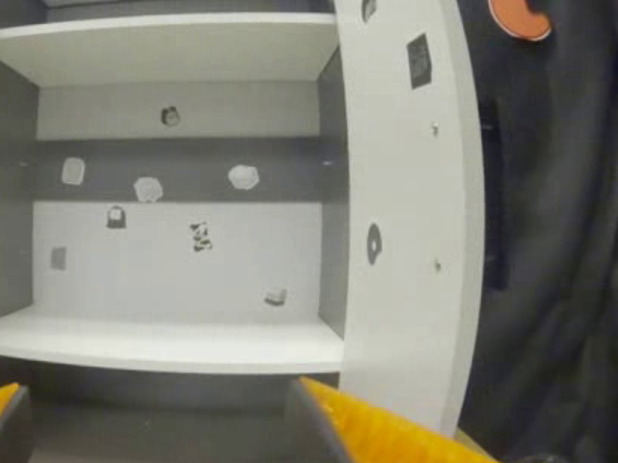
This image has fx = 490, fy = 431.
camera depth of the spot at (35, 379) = 0.76 m
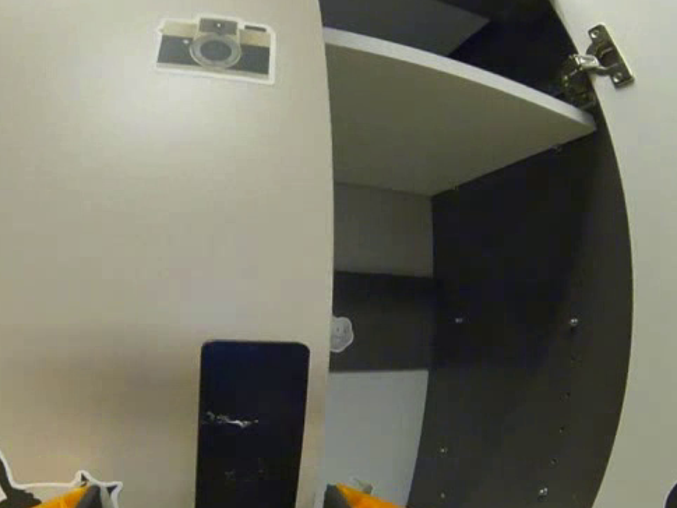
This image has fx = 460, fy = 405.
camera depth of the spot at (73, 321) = 0.13 m
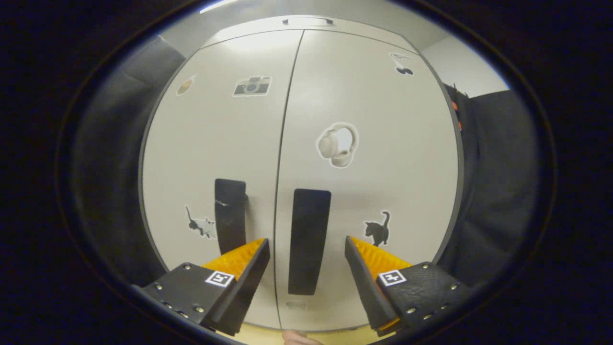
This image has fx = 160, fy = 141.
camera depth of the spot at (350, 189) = 0.16 m
